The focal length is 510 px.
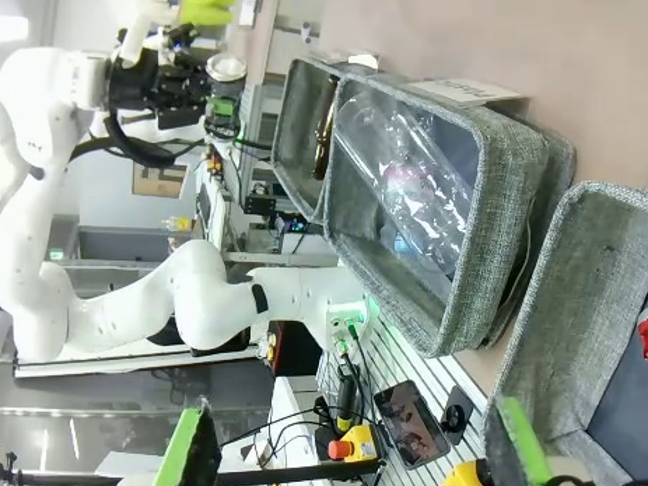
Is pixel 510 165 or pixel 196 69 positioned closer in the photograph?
pixel 510 165

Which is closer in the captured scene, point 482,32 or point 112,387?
point 482,32

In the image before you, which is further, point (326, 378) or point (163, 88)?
point (326, 378)

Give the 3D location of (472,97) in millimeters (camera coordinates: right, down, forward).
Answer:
(135, -136, 441)

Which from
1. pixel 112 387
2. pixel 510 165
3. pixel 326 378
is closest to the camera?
pixel 510 165

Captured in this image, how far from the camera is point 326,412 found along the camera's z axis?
1.16 m

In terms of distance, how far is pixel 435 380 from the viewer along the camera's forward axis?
32.12 inches

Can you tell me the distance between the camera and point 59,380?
11.243 feet

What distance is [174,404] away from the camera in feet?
11.78

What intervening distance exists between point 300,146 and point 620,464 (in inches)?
31.31

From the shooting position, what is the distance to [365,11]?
31.46 inches

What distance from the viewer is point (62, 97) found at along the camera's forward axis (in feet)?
2.07

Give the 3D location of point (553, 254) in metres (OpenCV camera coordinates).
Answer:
(0.151, 0.006, 0.311)

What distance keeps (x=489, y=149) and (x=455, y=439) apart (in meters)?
0.54

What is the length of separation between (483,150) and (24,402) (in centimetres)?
384.8

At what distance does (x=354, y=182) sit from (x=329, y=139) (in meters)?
0.20

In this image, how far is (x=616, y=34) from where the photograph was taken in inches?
13.40

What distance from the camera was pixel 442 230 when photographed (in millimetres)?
507

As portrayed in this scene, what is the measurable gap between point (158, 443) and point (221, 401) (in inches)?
24.21

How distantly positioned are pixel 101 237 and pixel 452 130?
580.2 cm

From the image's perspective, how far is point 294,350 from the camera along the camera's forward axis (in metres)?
2.39

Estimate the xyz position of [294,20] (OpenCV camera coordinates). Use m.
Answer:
(-0.152, -1.122, 2.387)

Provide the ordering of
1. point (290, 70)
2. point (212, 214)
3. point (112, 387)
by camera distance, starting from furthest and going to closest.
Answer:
1. point (112, 387)
2. point (212, 214)
3. point (290, 70)
